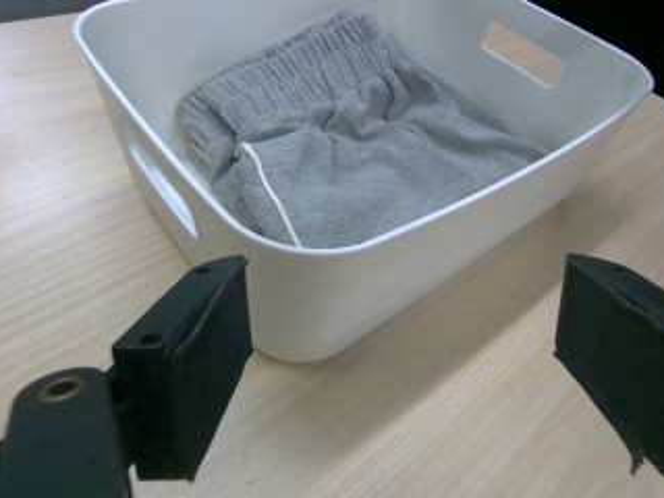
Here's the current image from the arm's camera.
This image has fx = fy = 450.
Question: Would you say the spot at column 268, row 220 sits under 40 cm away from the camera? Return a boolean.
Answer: true

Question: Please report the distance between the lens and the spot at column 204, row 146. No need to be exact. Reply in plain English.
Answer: The spot at column 204, row 146 appears at a camera distance of 27 cm.

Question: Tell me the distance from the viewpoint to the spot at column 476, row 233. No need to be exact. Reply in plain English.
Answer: From where the picture was taken, the spot at column 476, row 233 is about 21 cm away.

